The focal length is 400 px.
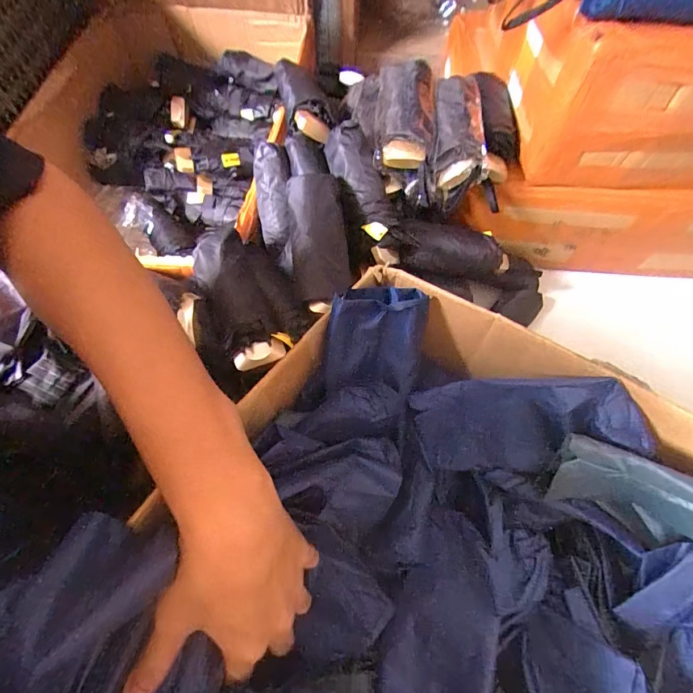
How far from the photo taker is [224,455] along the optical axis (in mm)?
213

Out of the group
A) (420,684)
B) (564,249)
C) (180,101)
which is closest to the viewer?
(420,684)

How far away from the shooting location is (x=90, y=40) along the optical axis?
66.0 cm

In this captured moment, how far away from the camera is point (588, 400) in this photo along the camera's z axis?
0.868ft

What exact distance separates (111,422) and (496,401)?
41.8 cm

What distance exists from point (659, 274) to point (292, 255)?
60.7 cm

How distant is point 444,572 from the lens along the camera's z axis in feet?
1.002

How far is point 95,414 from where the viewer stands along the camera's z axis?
46.4 centimetres

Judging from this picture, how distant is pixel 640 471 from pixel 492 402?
0.093 metres

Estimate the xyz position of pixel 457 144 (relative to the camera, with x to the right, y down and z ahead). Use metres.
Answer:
(0.128, -0.232, 0.462)

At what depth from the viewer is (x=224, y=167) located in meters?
0.660

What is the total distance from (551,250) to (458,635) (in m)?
0.556

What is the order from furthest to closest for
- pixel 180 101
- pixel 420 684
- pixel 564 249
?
1. pixel 180 101
2. pixel 564 249
3. pixel 420 684

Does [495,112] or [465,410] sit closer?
[465,410]

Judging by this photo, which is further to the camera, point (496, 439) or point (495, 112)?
point (495, 112)

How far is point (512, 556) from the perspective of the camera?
295 mm

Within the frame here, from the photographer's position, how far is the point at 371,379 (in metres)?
0.300

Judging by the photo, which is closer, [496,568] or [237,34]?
[496,568]

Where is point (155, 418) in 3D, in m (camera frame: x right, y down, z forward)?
(-0.100, 0.038, 0.210)

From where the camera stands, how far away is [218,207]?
2.276 ft

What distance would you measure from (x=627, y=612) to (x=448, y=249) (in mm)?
406

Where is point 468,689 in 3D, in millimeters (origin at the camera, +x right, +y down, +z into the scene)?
(83, 232, 272)

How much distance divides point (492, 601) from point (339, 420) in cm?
17.0
